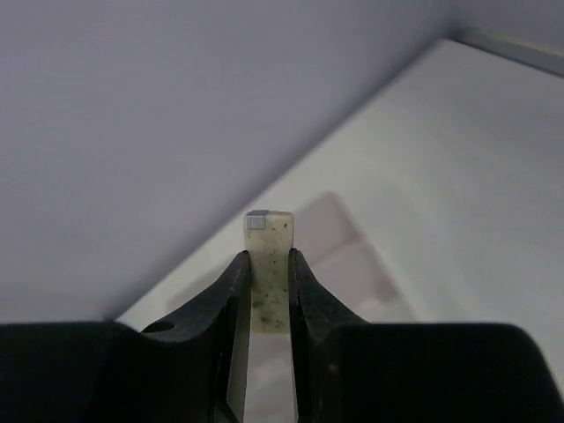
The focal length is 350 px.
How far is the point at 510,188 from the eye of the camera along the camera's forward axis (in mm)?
351

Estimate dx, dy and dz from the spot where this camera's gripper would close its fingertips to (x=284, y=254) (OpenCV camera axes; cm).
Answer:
(0.5, -0.4, -1.2)

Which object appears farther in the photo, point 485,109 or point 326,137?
point 326,137

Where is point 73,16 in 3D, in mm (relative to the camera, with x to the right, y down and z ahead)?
(-197, -185, 322)

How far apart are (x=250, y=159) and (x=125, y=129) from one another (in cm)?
17.5

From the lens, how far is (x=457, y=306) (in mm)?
321

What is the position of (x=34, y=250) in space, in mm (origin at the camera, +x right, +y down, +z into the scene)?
(-320, 47, 443)

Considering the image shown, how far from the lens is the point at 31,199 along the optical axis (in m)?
0.403

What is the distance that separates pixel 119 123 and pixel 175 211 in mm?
151

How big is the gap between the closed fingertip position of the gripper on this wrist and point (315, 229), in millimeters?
182

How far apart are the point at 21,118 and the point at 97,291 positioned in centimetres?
27.9

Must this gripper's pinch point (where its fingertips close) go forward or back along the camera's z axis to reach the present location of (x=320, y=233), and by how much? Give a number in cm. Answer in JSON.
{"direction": "forward", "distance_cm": 18.4}

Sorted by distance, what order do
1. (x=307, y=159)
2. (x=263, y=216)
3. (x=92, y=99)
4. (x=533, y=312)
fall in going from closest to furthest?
(x=263, y=216) < (x=533, y=312) < (x=92, y=99) < (x=307, y=159)

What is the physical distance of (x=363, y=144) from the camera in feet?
1.555

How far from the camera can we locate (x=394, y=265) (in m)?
0.369

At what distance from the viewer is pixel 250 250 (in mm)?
137

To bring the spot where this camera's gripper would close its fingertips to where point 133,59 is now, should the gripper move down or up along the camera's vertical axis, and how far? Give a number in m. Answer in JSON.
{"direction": "up", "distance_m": 0.183}

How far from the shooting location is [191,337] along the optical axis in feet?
0.197

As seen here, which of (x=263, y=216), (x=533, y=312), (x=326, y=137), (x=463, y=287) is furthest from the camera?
(x=326, y=137)

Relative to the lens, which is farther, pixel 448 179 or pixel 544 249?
pixel 448 179

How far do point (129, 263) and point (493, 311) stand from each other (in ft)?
1.552

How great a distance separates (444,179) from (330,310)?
1.172 feet

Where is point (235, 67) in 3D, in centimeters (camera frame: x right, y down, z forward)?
(-5.8, -17.8, 42.1)

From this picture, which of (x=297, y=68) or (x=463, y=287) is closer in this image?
(x=463, y=287)

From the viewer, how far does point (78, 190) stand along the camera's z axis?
42.3 cm

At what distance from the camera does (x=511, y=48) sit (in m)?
0.456

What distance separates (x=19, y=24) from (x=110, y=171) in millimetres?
167
